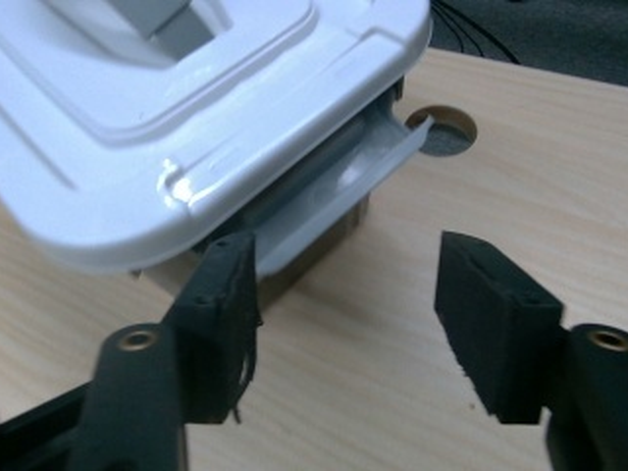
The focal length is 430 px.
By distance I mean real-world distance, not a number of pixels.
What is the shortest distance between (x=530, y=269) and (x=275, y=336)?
14.6 cm

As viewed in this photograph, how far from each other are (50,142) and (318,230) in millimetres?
96

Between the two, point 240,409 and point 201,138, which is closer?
point 201,138

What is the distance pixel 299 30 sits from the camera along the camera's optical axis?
146 millimetres

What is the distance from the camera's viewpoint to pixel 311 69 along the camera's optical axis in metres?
0.140

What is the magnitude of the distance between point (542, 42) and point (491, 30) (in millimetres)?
155

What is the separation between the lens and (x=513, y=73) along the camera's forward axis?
0.321 metres

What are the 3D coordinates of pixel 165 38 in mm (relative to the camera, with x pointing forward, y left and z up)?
(154, 54, 72)

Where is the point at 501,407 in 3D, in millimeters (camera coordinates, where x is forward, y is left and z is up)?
(77, -34, -31)

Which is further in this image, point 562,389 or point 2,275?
point 2,275

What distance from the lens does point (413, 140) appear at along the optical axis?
0.150m

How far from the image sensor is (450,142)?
11.50 inches

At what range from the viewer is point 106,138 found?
138 mm

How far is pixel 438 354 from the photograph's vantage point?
218 millimetres

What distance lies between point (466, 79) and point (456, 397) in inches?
9.20

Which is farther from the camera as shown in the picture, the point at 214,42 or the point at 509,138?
the point at 509,138

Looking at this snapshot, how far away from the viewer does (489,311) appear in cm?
7.9
